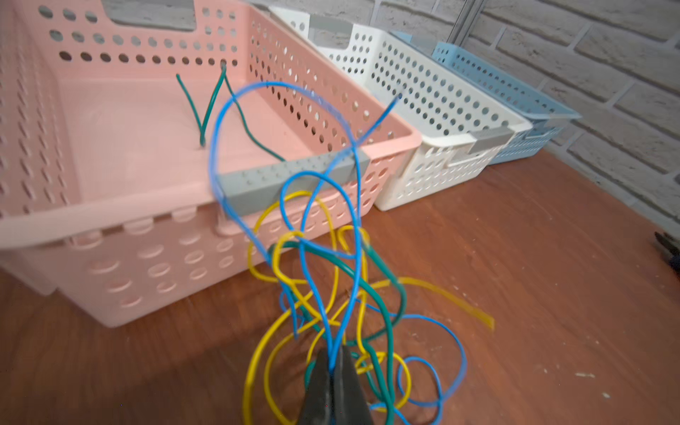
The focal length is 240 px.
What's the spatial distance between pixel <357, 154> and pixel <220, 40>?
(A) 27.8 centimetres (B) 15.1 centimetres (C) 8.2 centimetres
A
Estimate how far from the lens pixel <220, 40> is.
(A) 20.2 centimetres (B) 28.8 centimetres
B
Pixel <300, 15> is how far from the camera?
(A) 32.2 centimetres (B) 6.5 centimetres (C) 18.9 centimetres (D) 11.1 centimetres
A
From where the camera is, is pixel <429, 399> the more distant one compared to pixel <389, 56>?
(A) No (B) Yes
A
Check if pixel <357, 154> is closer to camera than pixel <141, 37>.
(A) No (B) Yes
B
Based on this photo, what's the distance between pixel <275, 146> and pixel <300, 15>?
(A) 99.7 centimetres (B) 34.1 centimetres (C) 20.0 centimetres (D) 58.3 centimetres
C
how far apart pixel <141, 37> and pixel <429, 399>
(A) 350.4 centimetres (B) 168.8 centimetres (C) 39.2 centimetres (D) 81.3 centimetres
C
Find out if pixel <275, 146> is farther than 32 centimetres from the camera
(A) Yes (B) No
B
